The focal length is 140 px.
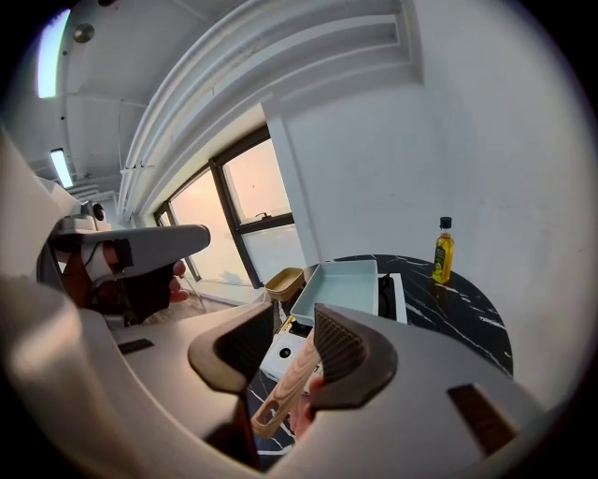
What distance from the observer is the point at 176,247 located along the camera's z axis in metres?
0.092

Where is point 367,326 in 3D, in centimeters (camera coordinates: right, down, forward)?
(3.9, 5.1, 6.7)

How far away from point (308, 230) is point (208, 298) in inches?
87.42

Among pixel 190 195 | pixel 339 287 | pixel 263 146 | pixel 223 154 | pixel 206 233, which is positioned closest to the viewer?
pixel 206 233

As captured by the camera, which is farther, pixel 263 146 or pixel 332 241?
pixel 263 146

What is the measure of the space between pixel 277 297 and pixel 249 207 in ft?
3.978

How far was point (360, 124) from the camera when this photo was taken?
65.8 cm

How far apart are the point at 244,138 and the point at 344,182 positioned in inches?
42.23

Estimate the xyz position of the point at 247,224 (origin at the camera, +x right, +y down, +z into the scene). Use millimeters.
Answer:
(-574, -132, 1557)

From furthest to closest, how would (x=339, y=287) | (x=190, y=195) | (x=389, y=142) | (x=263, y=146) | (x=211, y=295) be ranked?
(x=211, y=295)
(x=190, y=195)
(x=263, y=146)
(x=389, y=142)
(x=339, y=287)

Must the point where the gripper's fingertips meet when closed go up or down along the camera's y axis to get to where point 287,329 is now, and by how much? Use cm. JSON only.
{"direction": "down", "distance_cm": 15.8}

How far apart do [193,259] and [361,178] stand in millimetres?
3058

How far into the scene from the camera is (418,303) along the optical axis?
0.992 ft

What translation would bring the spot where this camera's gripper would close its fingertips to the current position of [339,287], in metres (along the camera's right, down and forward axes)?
(0.115, 0.079, 0.239)

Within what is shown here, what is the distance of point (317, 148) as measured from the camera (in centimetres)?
79.5

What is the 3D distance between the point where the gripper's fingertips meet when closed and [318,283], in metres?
0.273

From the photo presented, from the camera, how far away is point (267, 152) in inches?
46.95

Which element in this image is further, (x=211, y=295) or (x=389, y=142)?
(x=211, y=295)

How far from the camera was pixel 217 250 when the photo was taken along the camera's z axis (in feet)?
6.495

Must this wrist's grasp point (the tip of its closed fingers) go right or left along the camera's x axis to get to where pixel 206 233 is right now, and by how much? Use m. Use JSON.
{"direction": "left", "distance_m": 0.076}

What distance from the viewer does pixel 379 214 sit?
791 millimetres

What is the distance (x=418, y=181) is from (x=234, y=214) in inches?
67.57

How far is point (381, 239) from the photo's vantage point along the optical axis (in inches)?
32.86

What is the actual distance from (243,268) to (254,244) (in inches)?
18.68

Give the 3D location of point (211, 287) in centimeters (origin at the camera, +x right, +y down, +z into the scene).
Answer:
(-154.2, 91.7, 223.8)

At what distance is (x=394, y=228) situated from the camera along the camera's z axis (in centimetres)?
78.0

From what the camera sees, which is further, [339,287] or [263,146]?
[263,146]
